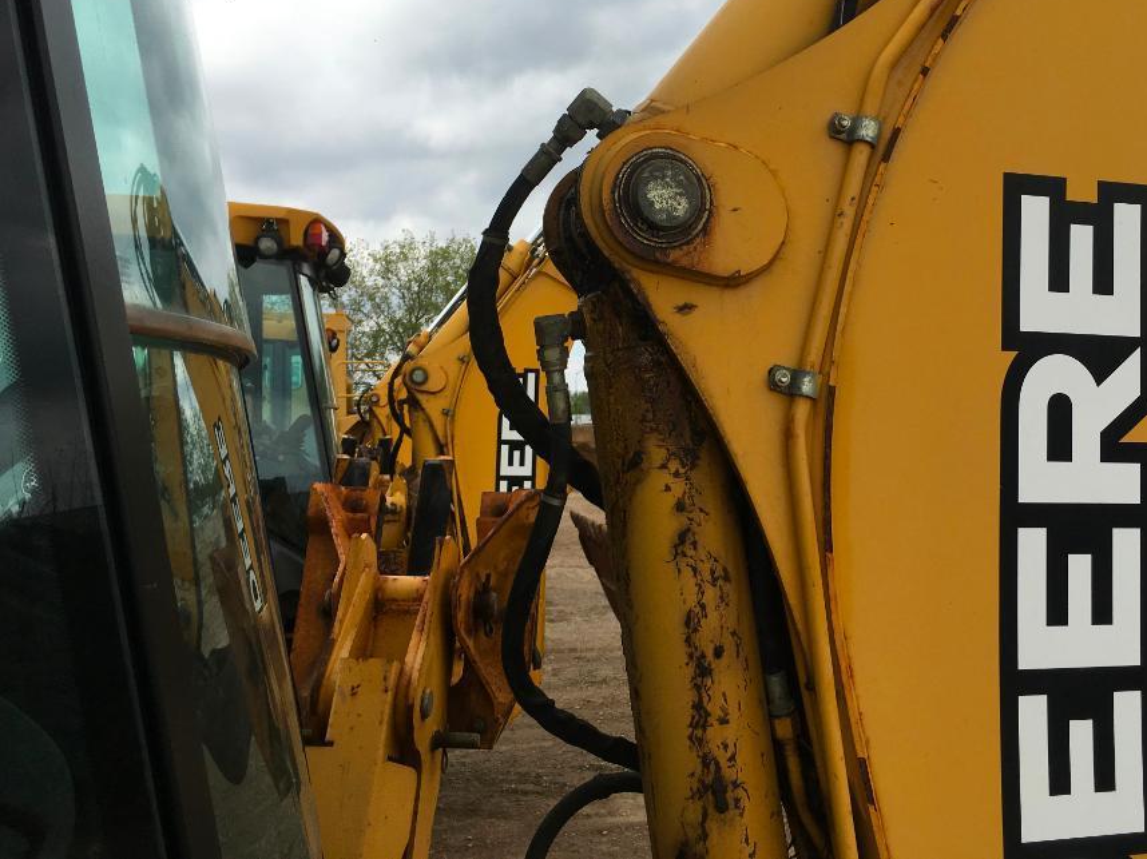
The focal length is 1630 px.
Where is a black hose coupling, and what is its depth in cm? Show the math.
Location: (556, 360)
Edges: (555, 425), (556, 314)
Size in the image = √((556 - 555)² + (425 - 314)²) = 111 px
Actual size ≈ 9.0 cm
Depth = focal length · actual size / size in the image = 1630 · 9.0 / 111 = 132.2 cm
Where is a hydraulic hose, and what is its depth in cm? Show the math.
Location: (538, 563)
Edges: (542, 319), (566, 743)
Size in the image = √((566 - 542)² + (743 - 319)²) = 425 px
Actual size ≈ 35.4 cm
Depth = focal length · actual size / size in the image = 1630 · 35.4 / 425 = 135.8 cm
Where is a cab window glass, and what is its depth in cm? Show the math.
Location: (281, 401)
Edges: (268, 261), (297, 551)
Size in the image = √((297 - 268)² + (551 - 261)²) = 291 px
Actual size ≈ 66.0 cm
Depth = focal length · actual size / size in the image = 1630 · 66.0 / 291 = 369.7 cm
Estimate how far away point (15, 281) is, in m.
1.00
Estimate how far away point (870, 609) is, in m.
1.22
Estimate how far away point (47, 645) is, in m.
1.00
